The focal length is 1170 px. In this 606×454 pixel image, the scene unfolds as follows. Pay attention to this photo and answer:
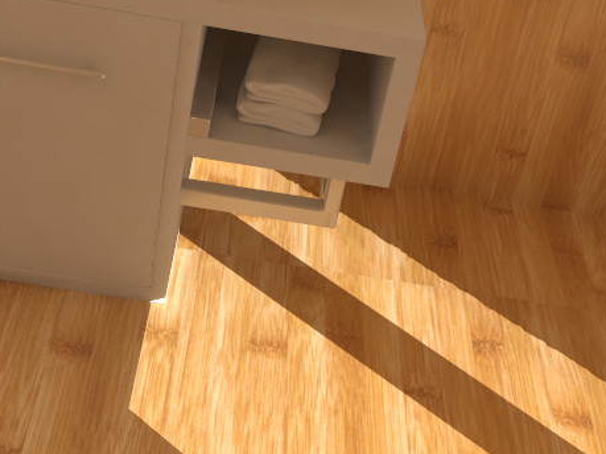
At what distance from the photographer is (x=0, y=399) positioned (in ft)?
5.82

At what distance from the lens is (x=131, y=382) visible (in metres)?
1.85

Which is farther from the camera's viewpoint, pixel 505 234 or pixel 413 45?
pixel 505 234

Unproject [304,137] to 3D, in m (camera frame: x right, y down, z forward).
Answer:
(0.00, -0.14, 1.87)

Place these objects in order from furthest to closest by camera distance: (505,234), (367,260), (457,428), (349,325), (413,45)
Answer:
1. (505,234)
2. (367,260)
3. (349,325)
4. (457,428)
5. (413,45)

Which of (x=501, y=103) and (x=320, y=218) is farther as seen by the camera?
(x=501, y=103)

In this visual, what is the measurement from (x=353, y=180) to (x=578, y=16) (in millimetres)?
662

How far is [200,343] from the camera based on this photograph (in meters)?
1.95

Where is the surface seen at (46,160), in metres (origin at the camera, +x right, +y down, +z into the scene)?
(-0.40, -0.11, 1.85)

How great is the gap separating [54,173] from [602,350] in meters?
1.02

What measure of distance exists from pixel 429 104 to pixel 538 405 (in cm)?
68

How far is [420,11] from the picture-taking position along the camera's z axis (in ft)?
5.87

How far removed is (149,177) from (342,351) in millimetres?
443

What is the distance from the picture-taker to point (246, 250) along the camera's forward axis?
218 cm

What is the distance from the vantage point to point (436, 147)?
2.39m

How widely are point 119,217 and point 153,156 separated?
0.44 ft

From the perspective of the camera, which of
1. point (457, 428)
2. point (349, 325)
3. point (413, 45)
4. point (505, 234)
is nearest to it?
point (413, 45)

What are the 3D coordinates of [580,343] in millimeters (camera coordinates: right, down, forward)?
(504, 212, 2119)

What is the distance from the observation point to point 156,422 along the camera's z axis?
179 centimetres

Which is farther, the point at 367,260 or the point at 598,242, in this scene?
the point at 598,242

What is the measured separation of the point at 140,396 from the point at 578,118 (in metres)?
1.08

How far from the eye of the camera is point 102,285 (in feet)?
6.53

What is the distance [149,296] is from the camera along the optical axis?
200cm
